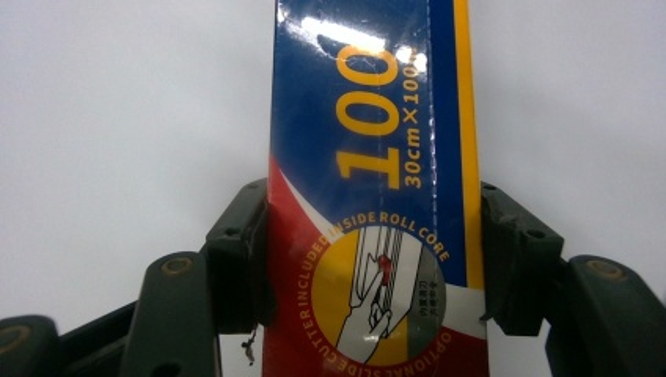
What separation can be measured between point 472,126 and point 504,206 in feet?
0.07

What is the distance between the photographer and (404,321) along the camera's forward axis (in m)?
0.08

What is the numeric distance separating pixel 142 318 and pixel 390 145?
64 millimetres

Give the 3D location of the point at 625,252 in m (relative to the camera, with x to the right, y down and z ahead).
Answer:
(0.117, 0.025, 0.134)

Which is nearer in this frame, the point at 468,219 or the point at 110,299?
the point at 468,219

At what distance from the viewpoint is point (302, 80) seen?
9.0 centimetres

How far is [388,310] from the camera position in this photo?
8.0cm

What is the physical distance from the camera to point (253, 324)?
76mm

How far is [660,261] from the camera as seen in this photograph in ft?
0.44

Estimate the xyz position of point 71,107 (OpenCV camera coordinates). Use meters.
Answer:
(-0.115, -0.036, 0.150)

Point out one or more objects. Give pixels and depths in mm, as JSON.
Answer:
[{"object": "box", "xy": [368, 118], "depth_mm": 88}]

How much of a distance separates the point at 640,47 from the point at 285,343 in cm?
18.3

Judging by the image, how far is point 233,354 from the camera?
0.12m

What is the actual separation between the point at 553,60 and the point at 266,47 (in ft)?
0.41

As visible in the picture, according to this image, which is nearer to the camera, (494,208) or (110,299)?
(494,208)

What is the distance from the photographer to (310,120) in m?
0.09

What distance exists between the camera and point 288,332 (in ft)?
0.26
